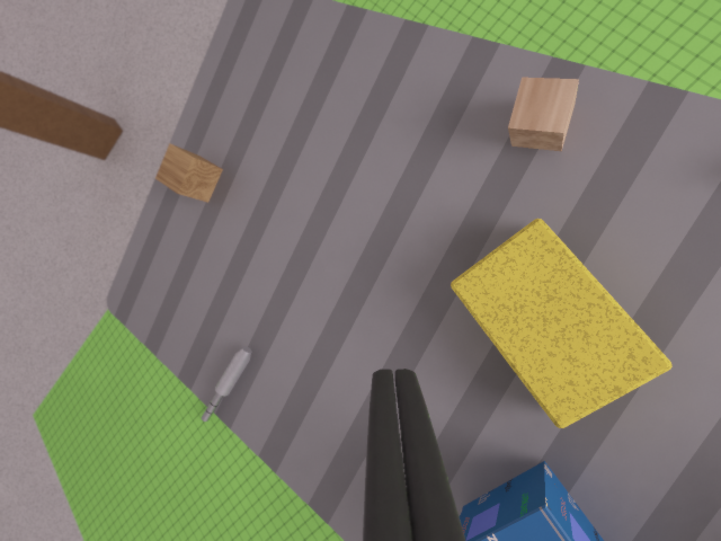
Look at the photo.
in the picture how much farther away the spot at (x=316, y=71) is than the sponge seen at (x=558, y=325)
In centimetres, please. Leave out the unit.
10.4
Looking at this photo, what's the depth of the cube seen at (x=542, y=113)? In centimetres, please. Leave out the unit.
19.7
Find which of the spot at (x=65, y=523) and the spot at (x=348, y=410) lies farther from the camera.
spot at (x=65, y=523)
